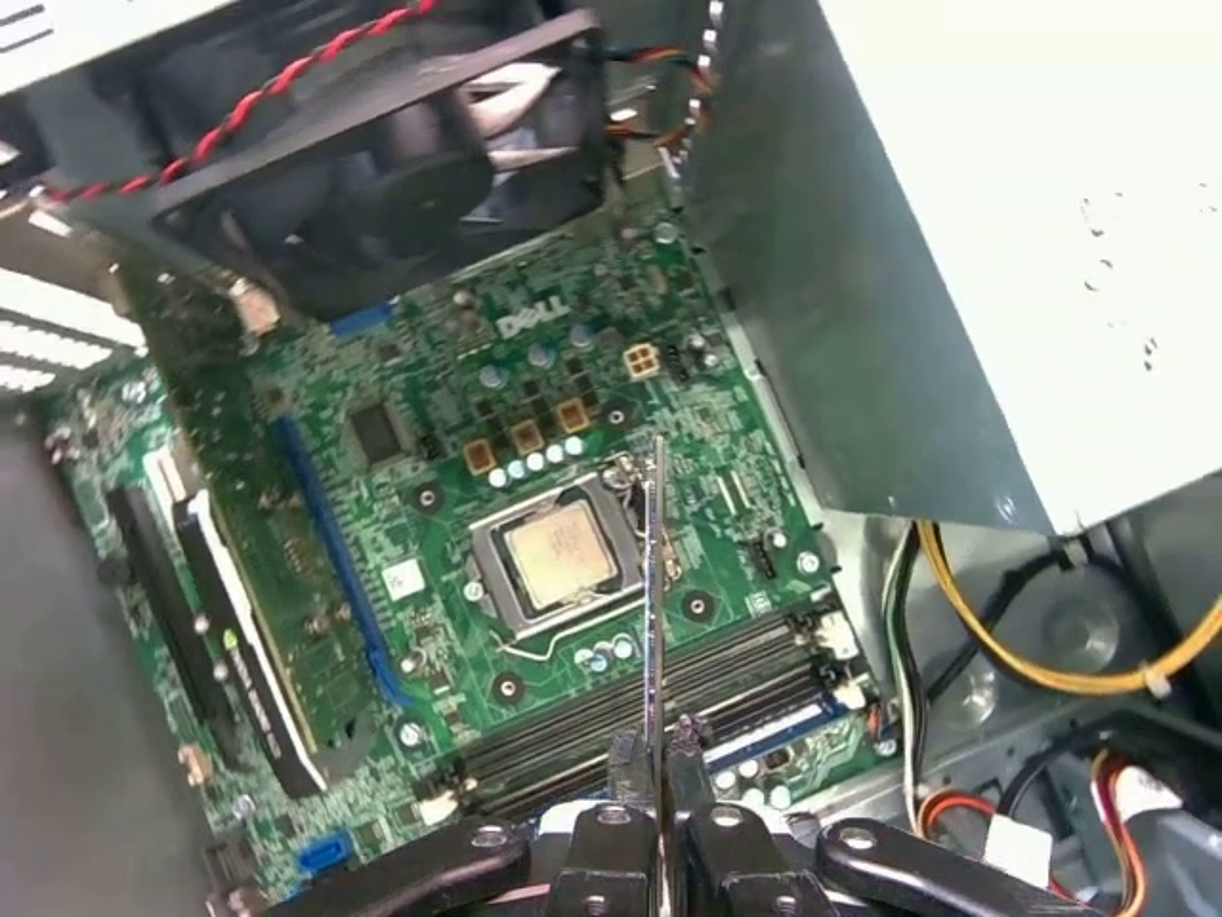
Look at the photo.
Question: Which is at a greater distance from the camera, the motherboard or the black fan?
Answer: the motherboard

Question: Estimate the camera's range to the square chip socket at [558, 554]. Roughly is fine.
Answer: roughly 0.27m

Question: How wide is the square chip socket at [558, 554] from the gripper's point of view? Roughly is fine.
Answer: roughly 0.06m

